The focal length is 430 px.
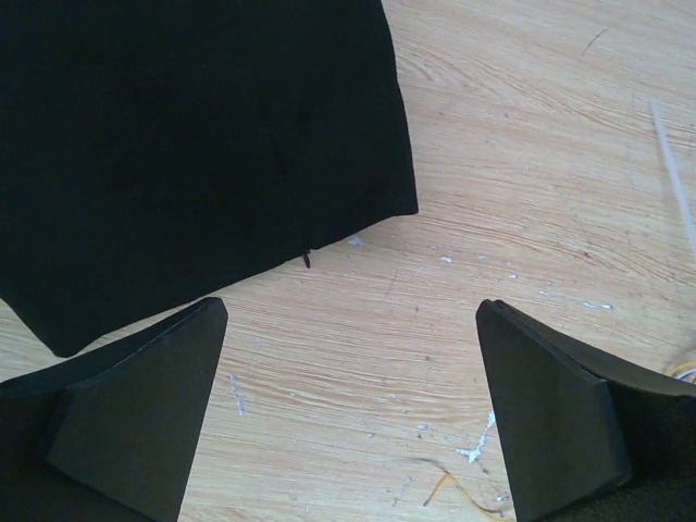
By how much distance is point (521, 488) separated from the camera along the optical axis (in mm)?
109

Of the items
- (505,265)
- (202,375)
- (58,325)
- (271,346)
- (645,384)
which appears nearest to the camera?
(645,384)

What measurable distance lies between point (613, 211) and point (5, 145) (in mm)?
396

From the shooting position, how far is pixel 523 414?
108mm

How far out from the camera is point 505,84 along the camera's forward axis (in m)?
0.344

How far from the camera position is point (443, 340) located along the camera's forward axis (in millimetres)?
296

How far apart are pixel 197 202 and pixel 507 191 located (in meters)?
0.226

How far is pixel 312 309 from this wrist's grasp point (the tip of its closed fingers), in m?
0.137

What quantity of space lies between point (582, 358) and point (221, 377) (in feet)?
0.742

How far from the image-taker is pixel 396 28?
0.336 metres

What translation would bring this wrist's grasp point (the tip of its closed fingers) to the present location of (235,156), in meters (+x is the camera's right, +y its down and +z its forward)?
(-0.057, -0.077, 0.088)

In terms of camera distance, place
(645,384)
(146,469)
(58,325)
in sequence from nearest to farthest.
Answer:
(645,384), (146,469), (58,325)

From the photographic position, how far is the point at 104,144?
0.650 feet

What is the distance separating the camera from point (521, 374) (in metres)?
0.109

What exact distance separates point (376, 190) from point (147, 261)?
0.145 metres

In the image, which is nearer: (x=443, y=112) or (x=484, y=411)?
(x=484, y=411)

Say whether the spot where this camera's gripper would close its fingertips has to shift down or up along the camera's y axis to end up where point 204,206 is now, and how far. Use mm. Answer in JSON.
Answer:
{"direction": "up", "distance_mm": 49}

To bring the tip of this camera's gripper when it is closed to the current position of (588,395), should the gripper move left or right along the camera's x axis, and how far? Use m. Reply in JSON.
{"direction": "right", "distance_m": 0.051}

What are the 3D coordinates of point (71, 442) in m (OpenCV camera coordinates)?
(-0.045, 0.029, 0.069)

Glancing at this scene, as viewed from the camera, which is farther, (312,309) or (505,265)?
(505,265)

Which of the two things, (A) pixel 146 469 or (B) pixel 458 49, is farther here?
(B) pixel 458 49

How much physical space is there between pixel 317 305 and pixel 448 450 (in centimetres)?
13.1

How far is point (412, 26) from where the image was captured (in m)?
0.338

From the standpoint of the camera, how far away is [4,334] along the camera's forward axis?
0.816 feet

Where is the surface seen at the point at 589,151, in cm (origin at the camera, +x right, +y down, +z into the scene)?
(19.8, -9.1, 34.6)

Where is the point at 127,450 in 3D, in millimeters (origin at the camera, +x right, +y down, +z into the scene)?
(-45, 38, 86)

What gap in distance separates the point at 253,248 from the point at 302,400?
102 millimetres
